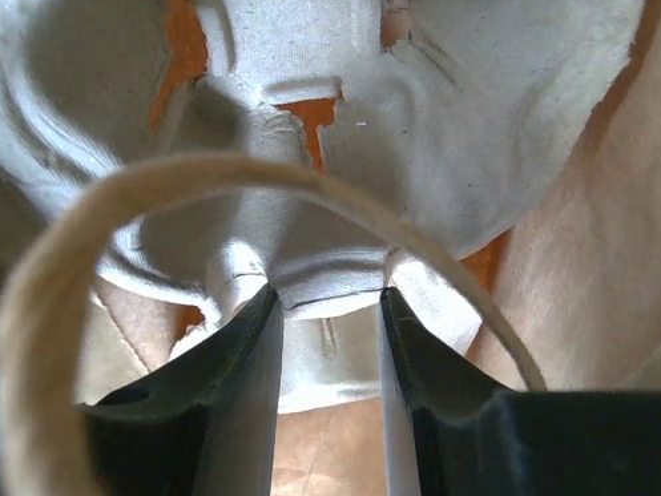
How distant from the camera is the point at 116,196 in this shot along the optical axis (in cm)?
10.8

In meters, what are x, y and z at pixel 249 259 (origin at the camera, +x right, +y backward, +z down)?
(-0.021, -0.135, 0.003)

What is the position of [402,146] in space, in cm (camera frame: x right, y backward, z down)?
(1.7, -12.3, -2.4)

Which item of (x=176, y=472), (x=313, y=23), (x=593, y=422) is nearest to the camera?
(x=593, y=422)

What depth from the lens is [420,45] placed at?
0.106 meters

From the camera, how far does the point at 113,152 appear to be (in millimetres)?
104

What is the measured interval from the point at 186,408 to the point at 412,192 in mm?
81

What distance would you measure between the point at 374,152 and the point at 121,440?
0.302 feet

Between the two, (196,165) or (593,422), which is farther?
(196,165)

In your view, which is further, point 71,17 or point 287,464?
point 287,464

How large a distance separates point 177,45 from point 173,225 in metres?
0.040

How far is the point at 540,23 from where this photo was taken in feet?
0.311

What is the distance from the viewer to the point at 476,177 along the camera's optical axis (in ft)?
0.397

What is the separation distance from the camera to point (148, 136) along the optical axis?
10.9 centimetres

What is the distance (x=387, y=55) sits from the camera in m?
0.110

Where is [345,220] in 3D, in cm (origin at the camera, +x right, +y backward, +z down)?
(0.4, -13.7, -0.7)

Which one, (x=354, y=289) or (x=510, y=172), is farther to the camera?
(x=354, y=289)

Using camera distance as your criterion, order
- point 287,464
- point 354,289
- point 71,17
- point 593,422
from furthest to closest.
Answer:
1. point 287,464
2. point 354,289
3. point 71,17
4. point 593,422

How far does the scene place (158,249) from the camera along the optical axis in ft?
0.398

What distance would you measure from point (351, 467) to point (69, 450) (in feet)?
0.607

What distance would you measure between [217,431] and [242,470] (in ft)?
0.069

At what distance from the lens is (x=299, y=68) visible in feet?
0.377

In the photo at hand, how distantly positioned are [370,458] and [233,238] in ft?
0.408
